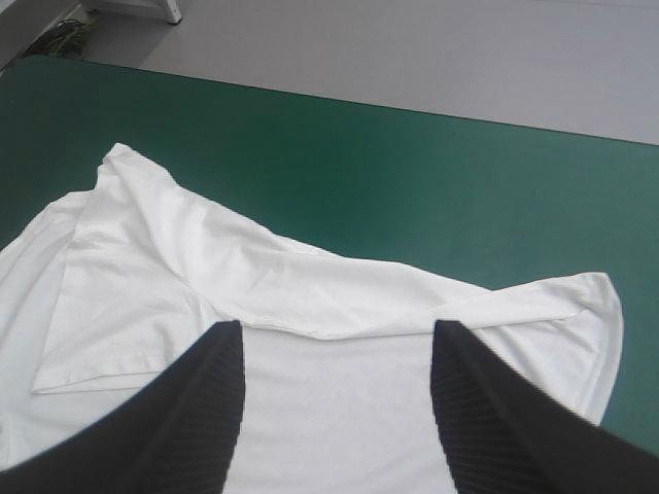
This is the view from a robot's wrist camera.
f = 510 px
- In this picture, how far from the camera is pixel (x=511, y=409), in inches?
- ~3.2 inches.
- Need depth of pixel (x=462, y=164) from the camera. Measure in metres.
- ~0.654 metres.
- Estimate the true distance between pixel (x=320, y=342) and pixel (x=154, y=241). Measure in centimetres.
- ~24.3 centimetres.
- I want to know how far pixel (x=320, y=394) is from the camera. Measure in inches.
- ~19.5 inches.
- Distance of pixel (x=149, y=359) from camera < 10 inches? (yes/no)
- No.
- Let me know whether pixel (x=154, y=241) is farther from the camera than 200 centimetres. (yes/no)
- No.
